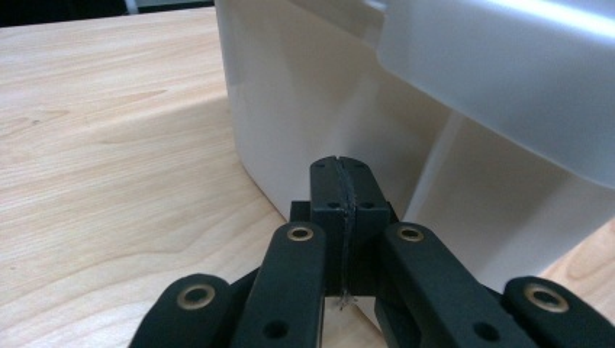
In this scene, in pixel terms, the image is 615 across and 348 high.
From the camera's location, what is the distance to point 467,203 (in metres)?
0.077

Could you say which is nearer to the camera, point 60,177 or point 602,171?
point 602,171

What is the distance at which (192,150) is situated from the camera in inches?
8.55

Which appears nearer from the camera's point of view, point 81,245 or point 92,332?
point 92,332

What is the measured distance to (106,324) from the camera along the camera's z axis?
5.27 inches

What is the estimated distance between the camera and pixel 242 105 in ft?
0.562

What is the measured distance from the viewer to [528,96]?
5.3 centimetres

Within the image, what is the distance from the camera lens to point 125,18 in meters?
0.381

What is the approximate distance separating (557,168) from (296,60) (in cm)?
7.8

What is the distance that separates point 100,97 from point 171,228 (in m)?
0.156

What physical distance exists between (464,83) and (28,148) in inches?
10.26

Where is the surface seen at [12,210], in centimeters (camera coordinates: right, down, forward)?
(-16.2, 2.0, 17.1)

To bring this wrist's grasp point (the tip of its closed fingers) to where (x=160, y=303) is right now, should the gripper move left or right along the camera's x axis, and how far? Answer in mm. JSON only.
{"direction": "left", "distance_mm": 35}

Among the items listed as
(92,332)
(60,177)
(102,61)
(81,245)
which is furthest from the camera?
(102,61)

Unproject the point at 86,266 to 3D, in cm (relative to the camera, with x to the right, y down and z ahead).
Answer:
(-10.8, 4.5, 15.2)

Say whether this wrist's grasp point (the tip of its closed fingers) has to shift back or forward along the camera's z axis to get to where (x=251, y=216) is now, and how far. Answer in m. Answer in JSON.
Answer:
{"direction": "forward", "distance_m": 0.067}

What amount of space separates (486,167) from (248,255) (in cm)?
12.4

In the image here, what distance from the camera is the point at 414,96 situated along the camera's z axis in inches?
2.99

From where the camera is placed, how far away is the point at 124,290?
145 millimetres

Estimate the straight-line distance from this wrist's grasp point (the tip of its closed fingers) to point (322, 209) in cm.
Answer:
3.6

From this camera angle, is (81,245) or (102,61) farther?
(102,61)

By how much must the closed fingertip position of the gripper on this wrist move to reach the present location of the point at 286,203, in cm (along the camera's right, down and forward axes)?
(-2.1, 0.9, 5.9)

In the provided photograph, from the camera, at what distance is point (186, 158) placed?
211 millimetres

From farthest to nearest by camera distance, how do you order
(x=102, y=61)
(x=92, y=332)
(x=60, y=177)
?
1. (x=102, y=61)
2. (x=60, y=177)
3. (x=92, y=332)

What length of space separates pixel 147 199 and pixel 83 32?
0.278 m

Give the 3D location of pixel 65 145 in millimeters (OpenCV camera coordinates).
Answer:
(-164, -19, 212)

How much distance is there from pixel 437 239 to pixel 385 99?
0.124 ft
